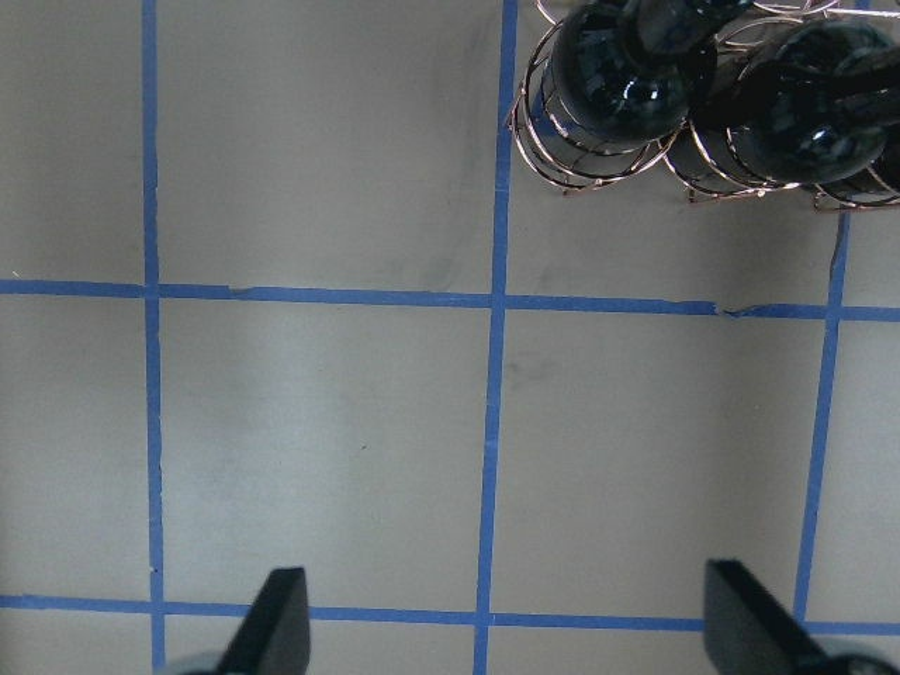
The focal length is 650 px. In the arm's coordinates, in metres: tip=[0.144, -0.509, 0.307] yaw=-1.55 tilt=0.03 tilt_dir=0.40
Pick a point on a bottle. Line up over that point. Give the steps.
Bottle: pixel (805, 116)
Spot straight below the gripper: (476, 389)
Error right in the picture ≈ 0.141 m
Error up in the picture ≈ 0.144 m
Picture right, in the arm's axes = (cos(yaw), sin(yaw)) = (cos(-1.55), sin(-1.55)) = (0.021, -1.000)
Picture up, in the arm's axes = (-sin(yaw), cos(yaw)) = (1.000, 0.021)
Move = error right · picture right + error up · picture up = 0.141 · (0.021, -1.000) + 0.144 · (1.000, 0.021) = (0.147, -0.138) m
Goal = tip + move = (0.144, -0.509) + (0.147, -0.138) = (0.291, -0.647) m
Distance to move = √(0.147² + (-0.138)²) = 0.202 m
Already lined up (within 0.02 m)? 0.202 ≥ 0.02, so no
